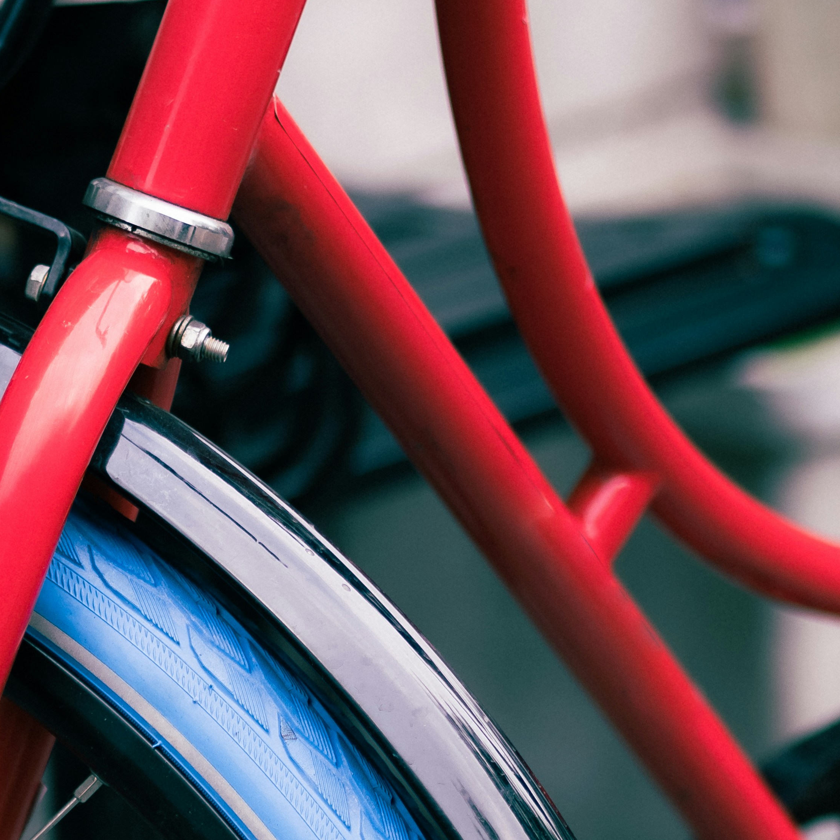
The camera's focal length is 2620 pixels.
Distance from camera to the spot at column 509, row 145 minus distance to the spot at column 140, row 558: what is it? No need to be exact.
About 169 mm
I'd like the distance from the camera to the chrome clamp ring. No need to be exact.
About 665 mm
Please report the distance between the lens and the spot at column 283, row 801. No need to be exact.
About 678 mm
